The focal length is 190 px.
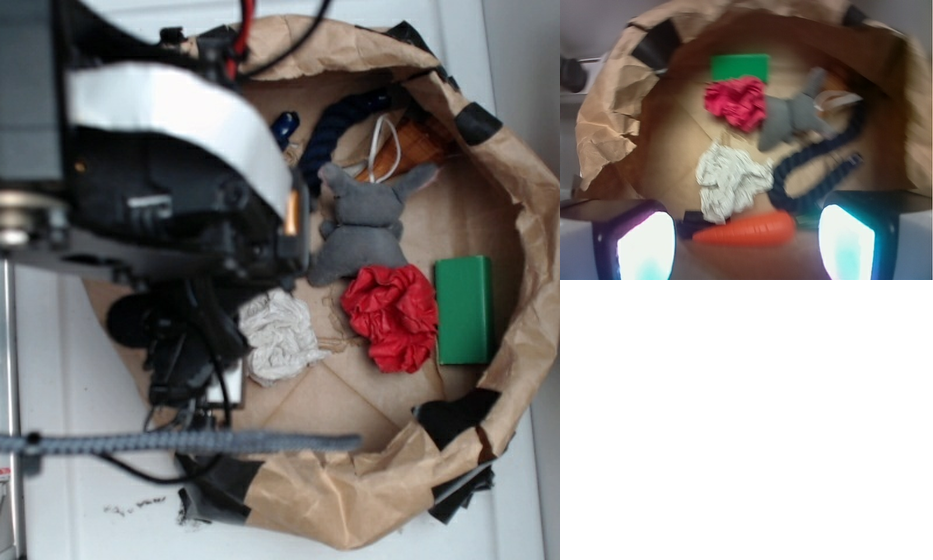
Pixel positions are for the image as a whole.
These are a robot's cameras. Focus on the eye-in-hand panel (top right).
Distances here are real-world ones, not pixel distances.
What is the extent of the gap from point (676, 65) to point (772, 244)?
22.0cm

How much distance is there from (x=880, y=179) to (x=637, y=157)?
257 mm

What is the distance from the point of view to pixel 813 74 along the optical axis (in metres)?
0.182

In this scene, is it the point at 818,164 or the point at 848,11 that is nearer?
the point at 848,11

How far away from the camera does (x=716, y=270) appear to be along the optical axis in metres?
0.191

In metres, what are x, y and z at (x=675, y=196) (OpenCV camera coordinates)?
(-0.067, 0.058, 0.208)

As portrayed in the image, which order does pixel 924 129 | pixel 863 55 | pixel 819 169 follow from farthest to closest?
pixel 819 169 > pixel 863 55 > pixel 924 129

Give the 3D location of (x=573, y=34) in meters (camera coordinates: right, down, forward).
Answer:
(-0.216, -0.144, 0.225)

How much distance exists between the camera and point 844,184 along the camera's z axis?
0.194 metres

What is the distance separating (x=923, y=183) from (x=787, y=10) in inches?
6.38

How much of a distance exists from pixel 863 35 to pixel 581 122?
0.214 meters

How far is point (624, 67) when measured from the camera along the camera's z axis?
12.4 cm

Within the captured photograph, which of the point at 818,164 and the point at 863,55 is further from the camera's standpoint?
the point at 818,164

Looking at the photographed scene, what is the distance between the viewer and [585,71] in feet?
0.851

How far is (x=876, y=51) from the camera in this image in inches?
5.39

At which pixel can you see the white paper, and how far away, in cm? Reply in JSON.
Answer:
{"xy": [729, 181], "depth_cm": 17.8}

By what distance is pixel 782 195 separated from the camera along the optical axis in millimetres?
192

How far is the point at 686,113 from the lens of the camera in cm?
22.3
